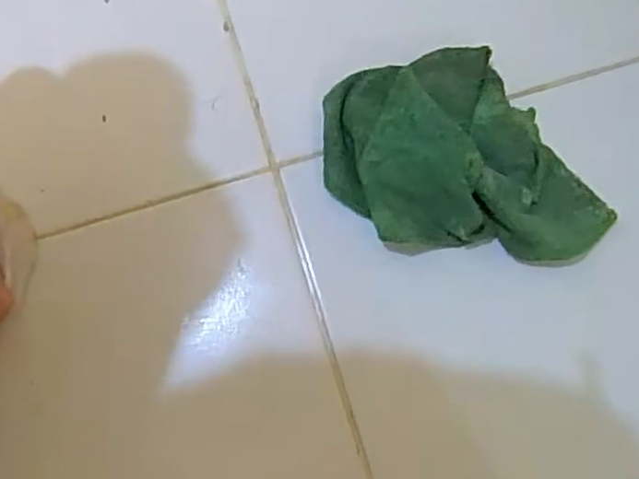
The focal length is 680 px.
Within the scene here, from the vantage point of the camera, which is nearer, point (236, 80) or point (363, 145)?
point (363, 145)

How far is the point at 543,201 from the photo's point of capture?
0.454 metres

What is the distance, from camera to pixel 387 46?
569mm

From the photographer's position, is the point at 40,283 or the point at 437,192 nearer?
the point at 437,192

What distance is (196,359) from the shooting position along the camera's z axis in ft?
1.659

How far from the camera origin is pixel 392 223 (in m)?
0.437

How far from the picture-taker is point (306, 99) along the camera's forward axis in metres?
0.592

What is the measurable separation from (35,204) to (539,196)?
345 millimetres

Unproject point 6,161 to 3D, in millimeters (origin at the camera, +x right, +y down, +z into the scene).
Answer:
(-220, -55, 479)

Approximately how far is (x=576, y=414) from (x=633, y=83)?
244mm

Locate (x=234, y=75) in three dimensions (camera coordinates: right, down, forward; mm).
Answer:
(-61, -118, 494)

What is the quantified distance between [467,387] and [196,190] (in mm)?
228

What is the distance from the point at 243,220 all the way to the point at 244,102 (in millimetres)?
84

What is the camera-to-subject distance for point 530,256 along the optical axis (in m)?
0.441

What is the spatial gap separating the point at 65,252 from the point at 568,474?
36.5 centimetres

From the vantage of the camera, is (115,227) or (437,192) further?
(115,227)

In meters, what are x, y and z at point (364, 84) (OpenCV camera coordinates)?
(0.030, -0.104, 0.457)

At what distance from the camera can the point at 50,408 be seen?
484 millimetres

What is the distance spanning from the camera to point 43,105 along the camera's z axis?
488 mm

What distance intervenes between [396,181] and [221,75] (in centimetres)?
15.5

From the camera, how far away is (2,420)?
0.472 meters
